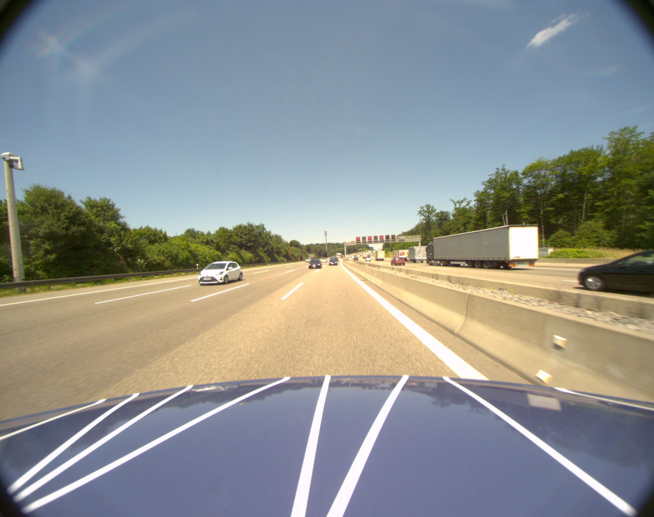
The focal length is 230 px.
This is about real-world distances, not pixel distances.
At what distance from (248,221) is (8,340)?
65293 mm

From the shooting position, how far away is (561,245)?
18.3 metres

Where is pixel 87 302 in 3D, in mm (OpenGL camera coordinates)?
(-10573, -1810, -10083)

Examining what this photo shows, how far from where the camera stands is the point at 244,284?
1541 cm

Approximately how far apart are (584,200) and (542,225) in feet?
198

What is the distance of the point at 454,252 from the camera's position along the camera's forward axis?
94.5ft

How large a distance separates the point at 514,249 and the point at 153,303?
25861 millimetres

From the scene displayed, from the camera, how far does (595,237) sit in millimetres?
41556

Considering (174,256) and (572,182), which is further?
(572,182)

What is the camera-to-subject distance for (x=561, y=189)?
213 ft

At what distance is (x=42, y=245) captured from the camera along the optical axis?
1848 centimetres

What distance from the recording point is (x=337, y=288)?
12.5 m

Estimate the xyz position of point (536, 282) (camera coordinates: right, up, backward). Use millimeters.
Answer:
(11561, -1175, -12740)

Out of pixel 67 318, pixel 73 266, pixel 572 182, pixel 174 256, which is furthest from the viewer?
pixel 572 182

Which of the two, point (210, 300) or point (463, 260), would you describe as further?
point (463, 260)

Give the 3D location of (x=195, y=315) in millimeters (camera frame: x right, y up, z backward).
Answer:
(-4173, -1693, -7194)

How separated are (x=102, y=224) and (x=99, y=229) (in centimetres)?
74

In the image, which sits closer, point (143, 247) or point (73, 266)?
point (73, 266)

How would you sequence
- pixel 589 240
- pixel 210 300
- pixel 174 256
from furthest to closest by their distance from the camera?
pixel 589 240 > pixel 174 256 > pixel 210 300

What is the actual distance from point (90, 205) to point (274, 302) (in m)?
30.2

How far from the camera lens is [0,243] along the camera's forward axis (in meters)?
16.8

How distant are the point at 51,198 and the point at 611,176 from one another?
301 ft

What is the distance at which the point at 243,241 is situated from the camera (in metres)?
70.4
